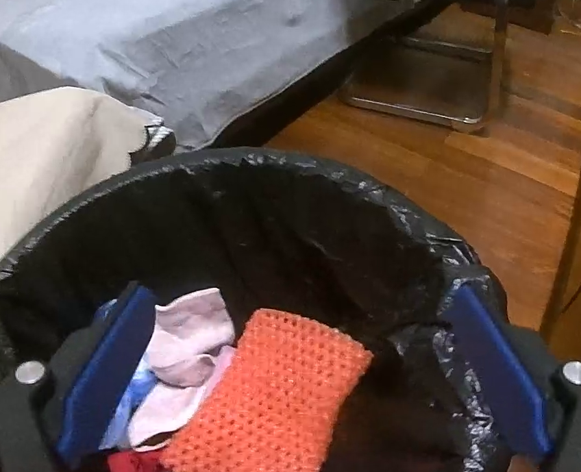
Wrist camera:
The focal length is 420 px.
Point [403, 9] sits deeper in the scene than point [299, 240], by 1021 millimetres.
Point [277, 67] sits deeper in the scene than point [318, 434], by 759 millimetres.
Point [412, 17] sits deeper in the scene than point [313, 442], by 1273 millimetres.
